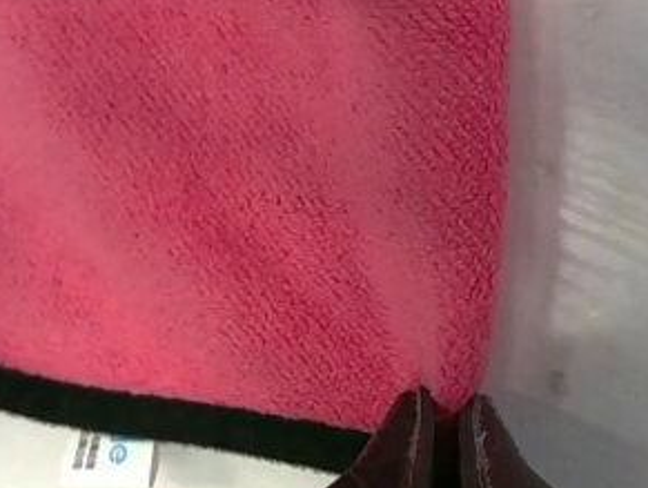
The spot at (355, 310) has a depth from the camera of 154 mm.
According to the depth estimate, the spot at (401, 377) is 151 mm from the camera.
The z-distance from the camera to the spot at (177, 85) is 165 mm.
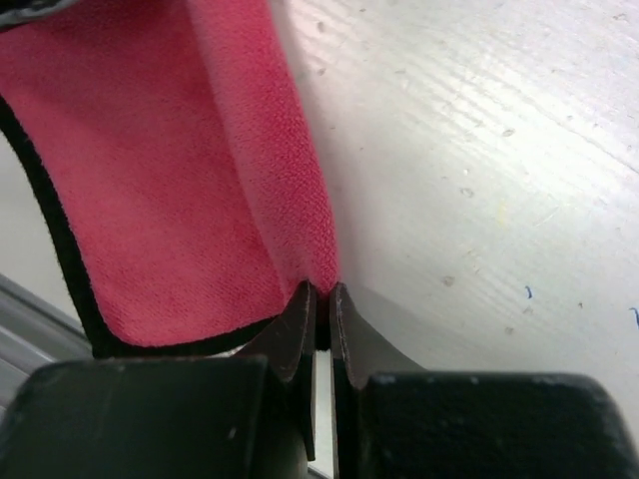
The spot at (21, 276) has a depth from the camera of 195 mm.
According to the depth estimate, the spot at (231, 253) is 150 mm from the camera.
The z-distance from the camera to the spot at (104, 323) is 162 mm.
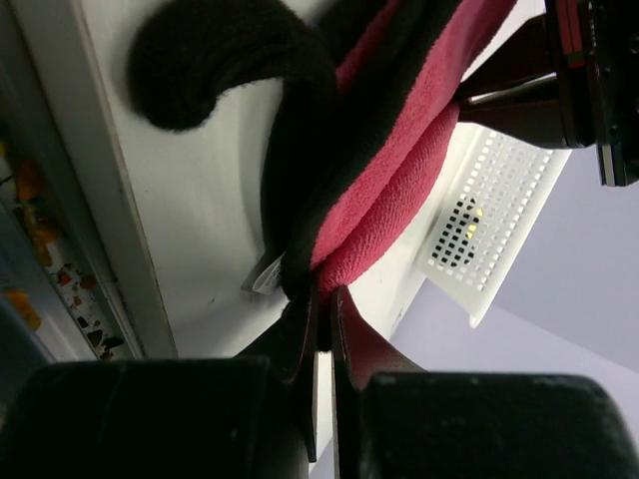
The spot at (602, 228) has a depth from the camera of 697 mm.
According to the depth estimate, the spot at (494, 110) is 180 mm from the camera.
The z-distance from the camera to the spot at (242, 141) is 95 mm.
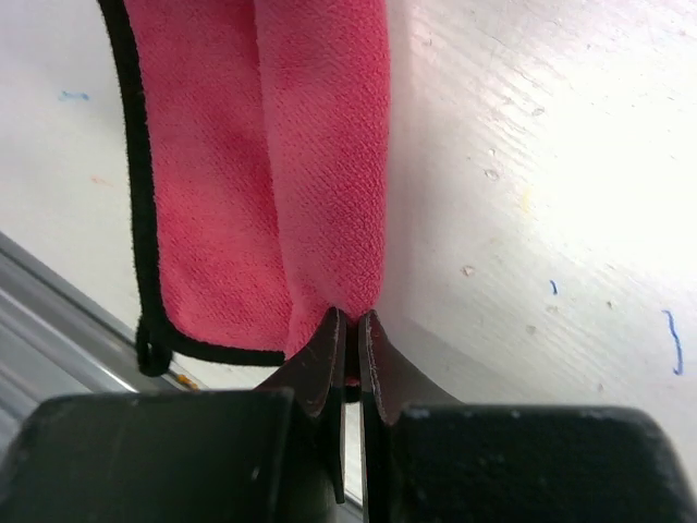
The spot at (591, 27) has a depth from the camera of 135 mm.
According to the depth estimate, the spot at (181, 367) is 203 mm from the camera.
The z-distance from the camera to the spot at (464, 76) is 147 mm.
